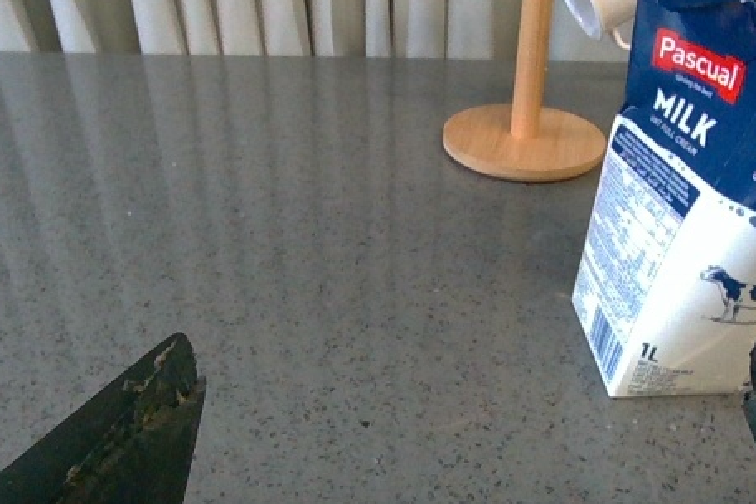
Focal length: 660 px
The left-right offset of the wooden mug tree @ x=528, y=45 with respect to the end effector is 8.3 centimetres right.
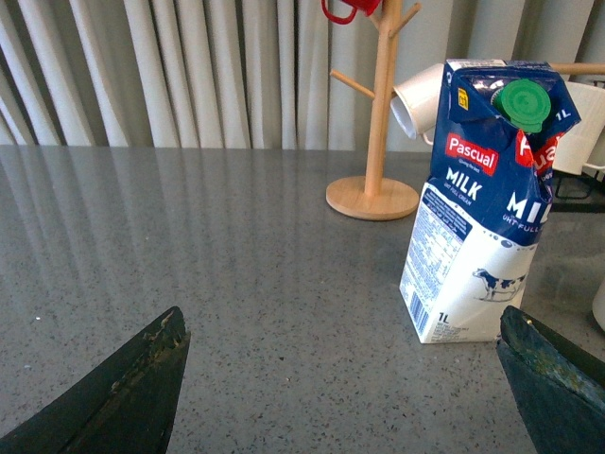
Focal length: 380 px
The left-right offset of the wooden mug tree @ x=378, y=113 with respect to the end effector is 8.5 centimetres right.
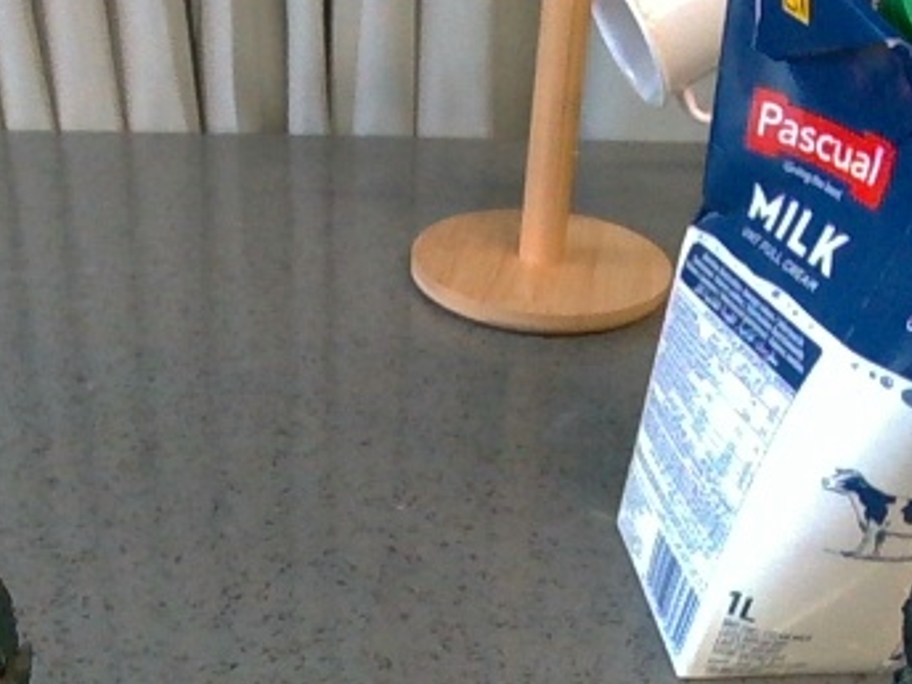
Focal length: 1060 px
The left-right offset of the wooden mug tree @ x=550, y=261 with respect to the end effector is 9.1 centimetres right.
